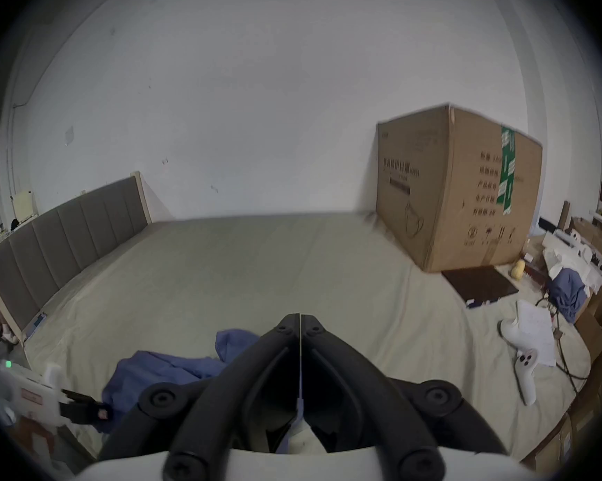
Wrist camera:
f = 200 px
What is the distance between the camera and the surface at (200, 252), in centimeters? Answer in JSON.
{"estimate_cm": 71.4}
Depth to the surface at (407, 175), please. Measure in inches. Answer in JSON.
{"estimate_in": 25.1}
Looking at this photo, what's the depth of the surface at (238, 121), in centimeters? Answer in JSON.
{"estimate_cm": 89.2}
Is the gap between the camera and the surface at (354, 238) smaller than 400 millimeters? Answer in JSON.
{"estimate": false}
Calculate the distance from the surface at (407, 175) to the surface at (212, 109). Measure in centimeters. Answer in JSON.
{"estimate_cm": 102.6}
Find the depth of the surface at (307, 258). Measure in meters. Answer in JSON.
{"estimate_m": 0.647}
